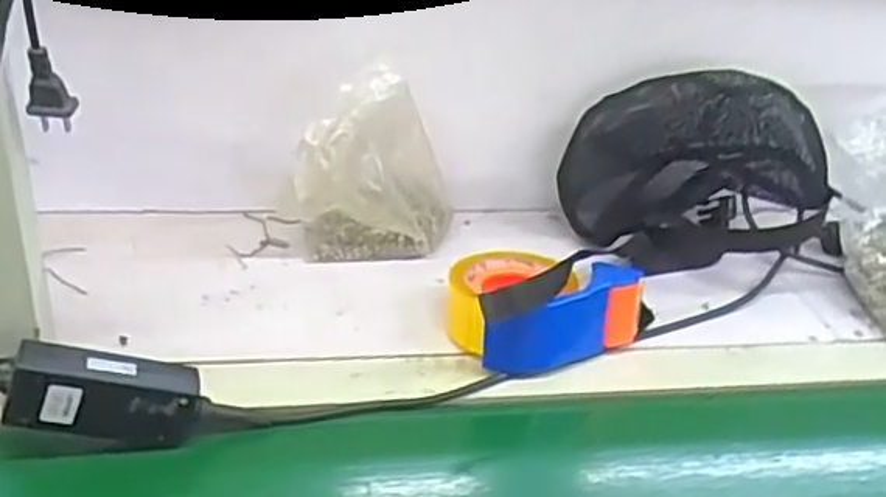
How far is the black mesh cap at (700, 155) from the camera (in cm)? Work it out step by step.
Endpoints: (557, 172), (827, 172)
Actual size: about 26.2 cm
Size in the image = 827 - 557 = 270 px
Focal length: about 890 px
Depth = focal length * actual size / size in the image = 890 * 26.2 / 270 = 86.4 cm
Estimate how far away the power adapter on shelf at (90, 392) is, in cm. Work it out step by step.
Endpoints: (11, 381), (200, 412)
Actual size: about 12.6 cm
Size in the image = sqrt((200 - 11)^2 + (412 - 381)^2) = 192 px
Depth = focal length * actual size / size in the image = 890 * 12.6 / 192 = 58.4 cm
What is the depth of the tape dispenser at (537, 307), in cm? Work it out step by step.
Endpoints: (445, 313), (652, 313)
Actual size: about 17.0 cm
Size in the image = 652 - 445 = 207 px
Depth = focal length * actual size / size in the image = 890 * 17.0 / 207 = 73.1 cm
